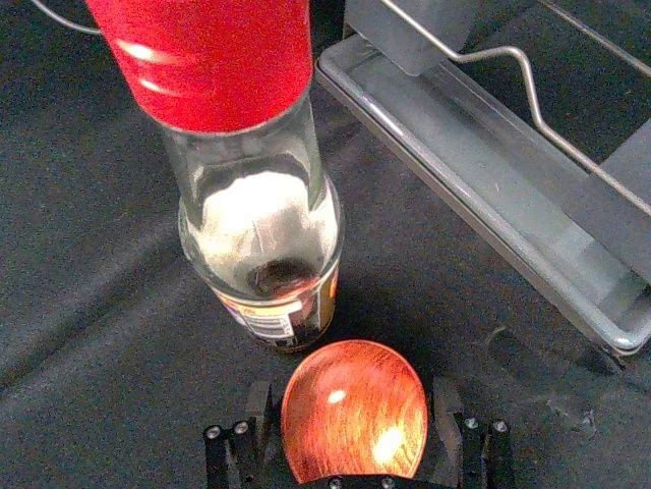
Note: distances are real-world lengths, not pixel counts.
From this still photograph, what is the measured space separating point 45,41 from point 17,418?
0.241 meters

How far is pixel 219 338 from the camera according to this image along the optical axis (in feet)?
0.651

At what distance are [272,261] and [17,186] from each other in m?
0.210

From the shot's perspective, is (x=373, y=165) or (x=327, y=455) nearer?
(x=327, y=455)

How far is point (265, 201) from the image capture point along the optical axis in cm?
8.7

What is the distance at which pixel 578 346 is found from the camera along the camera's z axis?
0.654 feet

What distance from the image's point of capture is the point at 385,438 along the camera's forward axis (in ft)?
0.550

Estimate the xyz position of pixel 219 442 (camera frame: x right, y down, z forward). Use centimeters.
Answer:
(-3.3, 6.2, 12.5)

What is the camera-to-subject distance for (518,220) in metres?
0.213

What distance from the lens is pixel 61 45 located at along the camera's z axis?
0.271 meters

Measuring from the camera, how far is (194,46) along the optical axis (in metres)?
0.049

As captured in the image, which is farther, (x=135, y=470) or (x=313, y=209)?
(x=135, y=470)

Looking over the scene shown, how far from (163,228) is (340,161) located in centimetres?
10.8

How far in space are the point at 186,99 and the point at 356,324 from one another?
0.534 feet

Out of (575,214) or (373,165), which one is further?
(373,165)

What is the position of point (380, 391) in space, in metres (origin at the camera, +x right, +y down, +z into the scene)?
(0.024, 0.063, 0.173)

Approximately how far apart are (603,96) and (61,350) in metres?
0.363

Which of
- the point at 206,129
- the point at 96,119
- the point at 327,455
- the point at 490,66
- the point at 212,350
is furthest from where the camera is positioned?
the point at 490,66

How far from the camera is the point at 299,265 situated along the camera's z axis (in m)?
0.110

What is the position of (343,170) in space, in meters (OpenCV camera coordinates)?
(0.011, -0.044, 0.237)

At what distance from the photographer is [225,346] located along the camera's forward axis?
0.647ft

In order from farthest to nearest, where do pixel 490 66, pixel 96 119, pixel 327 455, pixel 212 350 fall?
pixel 490 66, pixel 96 119, pixel 212 350, pixel 327 455

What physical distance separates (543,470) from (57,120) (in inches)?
12.92
